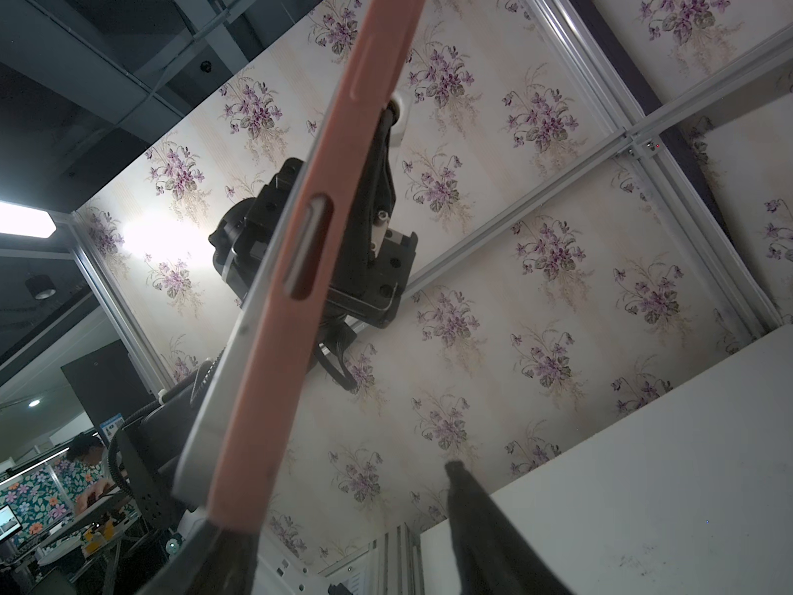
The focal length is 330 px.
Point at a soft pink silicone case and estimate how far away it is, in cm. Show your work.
Location: (270, 389)
Edges: (280, 250), (333, 267)
Size in the image = √((333 − 280)² + (267 − 250)²) = 56 px
True size ≈ 1.1 cm
Depth = focal length × true size ÷ size in the image = 330 × 1.1 ÷ 56 = 6.5 cm
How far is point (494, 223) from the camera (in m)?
0.623
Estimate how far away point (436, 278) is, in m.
0.682
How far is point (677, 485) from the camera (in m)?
0.431
